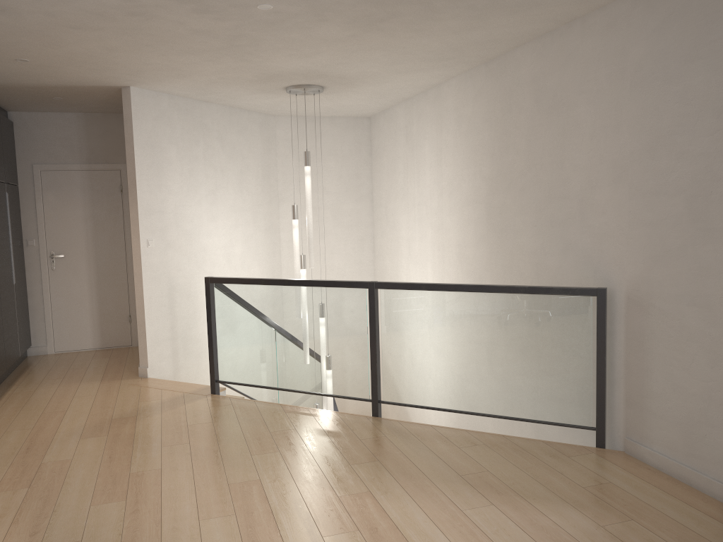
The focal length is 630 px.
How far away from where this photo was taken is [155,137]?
5950 millimetres

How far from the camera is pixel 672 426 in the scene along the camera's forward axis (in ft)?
11.3

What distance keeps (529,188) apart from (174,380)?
3.87m

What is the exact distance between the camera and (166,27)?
3929 millimetres

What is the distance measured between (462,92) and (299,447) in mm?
3397

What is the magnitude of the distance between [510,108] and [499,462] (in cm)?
267

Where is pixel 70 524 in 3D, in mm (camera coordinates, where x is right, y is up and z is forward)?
(-1450, -1267, 3125)

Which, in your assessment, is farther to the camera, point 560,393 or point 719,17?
point 560,393

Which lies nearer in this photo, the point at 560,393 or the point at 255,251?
the point at 560,393

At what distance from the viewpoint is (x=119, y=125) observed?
23.4 ft

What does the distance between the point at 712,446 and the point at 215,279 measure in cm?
369

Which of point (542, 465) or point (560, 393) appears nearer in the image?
point (542, 465)

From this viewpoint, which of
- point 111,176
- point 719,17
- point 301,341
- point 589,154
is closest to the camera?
point 719,17

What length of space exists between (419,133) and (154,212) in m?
2.79

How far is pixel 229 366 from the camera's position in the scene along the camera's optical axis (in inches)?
206

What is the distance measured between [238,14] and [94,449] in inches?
115

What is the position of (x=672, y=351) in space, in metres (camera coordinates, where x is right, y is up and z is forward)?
(1.70, -0.44, 3.42)

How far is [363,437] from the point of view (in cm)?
421

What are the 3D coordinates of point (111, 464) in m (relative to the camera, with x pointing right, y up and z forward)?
(-1.55, -1.20, 3.88)

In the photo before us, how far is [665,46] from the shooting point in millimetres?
3345

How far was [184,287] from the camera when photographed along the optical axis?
6.33m

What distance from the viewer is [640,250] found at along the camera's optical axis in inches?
142

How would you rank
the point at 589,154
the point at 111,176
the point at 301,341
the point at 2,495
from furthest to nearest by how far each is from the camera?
1. the point at 111,176
2. the point at 301,341
3. the point at 589,154
4. the point at 2,495
